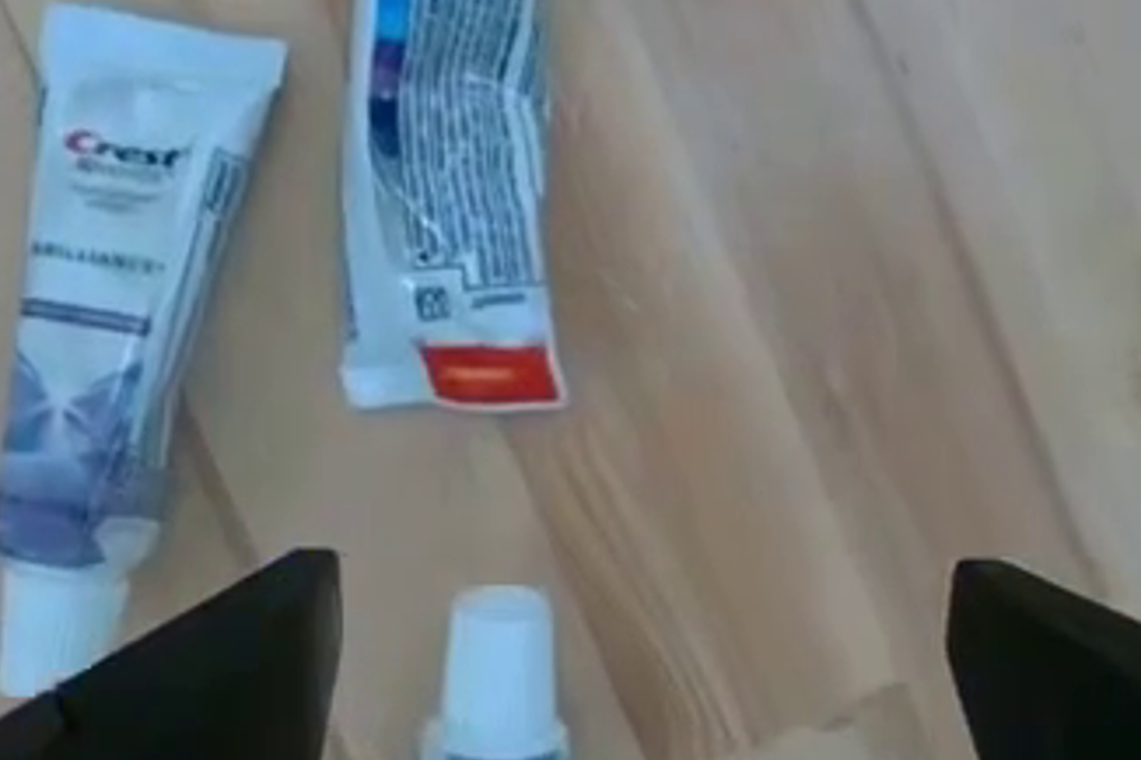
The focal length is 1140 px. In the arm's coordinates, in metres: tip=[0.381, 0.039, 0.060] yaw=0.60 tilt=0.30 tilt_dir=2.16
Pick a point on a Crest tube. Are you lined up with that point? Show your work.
Crest tube: at (113, 337)
Going straight down, the gripper lands at: (605, 496)
Error right in the picture ≈ -0.070 m
Error up in the picture ≈ 0.025 m
Picture right, in the arm's axes = (cos(yaw), sin(yaw)) = (cos(0.60), sin(0.60)) = (0.825, 0.565)
Picture up, in the arm's axes = (-sin(yaw), cos(yaw)) = (-0.565, 0.825)
Move = error right * picture right + error up * picture up = -0.070 * (0.825, 0.565) + 0.025 * (-0.565, 0.825) = (-0.072, -0.019) m
New position = tip + move = (0.381, 0.039) + (-0.072, -0.019) = (0.309, 0.020) m
Distance to move = sqrt((-0.072)^2 + (-0.019)^2) = 0.074 m
Lined up (within 0.02 m)? 0.074 >= 0.02, so no
